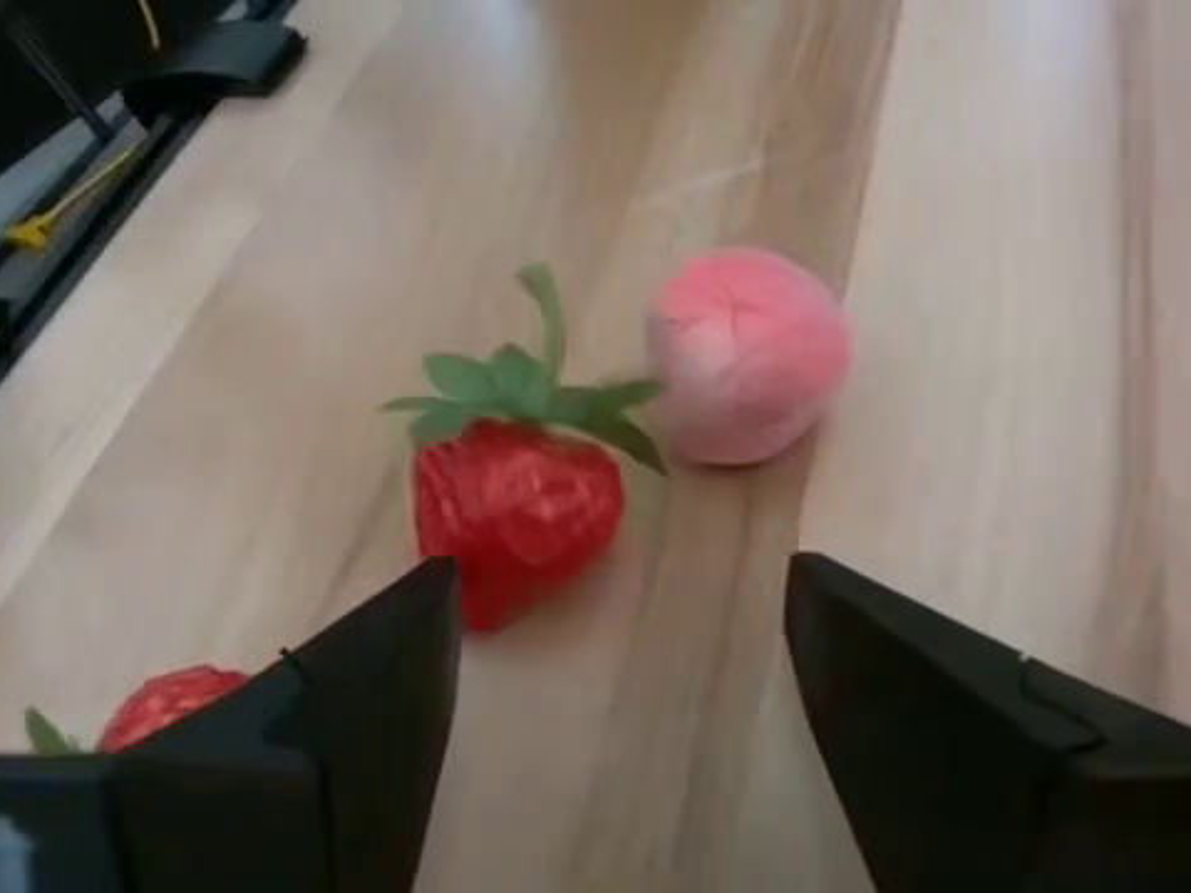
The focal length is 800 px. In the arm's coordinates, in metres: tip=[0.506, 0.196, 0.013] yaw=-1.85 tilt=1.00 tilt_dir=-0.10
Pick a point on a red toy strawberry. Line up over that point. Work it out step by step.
Red toy strawberry: at (517, 482)
Where the gripper would land: (636, 623)
Error right in the image ~ -0.013 m
Error up in the image ~ 0.014 m
Image right, in the arm's axes = (cos(yaw), sin(yaw)) = (cos(-1.85), sin(-1.85)) = (-0.276, -0.961)
Image up, in the arm's axes = (-sin(yaw), cos(yaw)) = (0.961, -0.276)
Move = error right * image right + error up * image up = -0.013 * (-0.276, -0.961) + 0.014 * (0.961, -0.276) = (0.017, 0.009) m
Target = tip + move = (0.506, 0.196) + (0.017, 0.009) = (0.523, 0.205) m
Distance to move = sqrt(0.017**2 + 0.009**2) = 0.019 m
Lined up already (within 0.02 m)? 0.019 < 0.02, so yes
